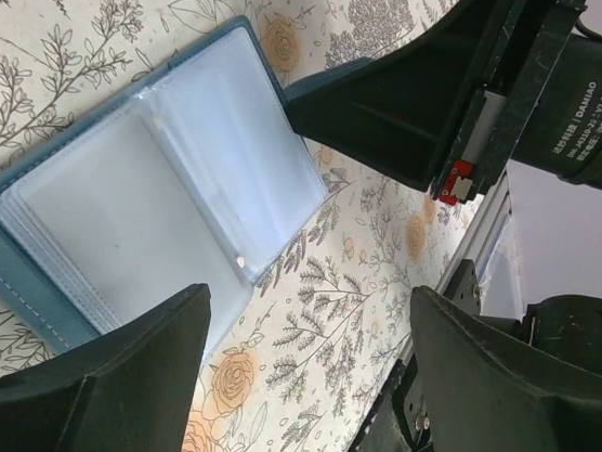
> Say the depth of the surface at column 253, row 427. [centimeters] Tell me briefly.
22.7 cm.
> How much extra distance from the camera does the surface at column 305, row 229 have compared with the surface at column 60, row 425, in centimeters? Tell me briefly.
I'd say 19.9 cm.
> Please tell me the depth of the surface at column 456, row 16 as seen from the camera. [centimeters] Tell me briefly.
Roughly 18.1 cm from the viewpoint.
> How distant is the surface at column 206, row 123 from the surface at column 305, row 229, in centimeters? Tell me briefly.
Close to 8.8 cm.
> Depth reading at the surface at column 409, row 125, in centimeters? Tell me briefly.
I'd say 20.6 cm.
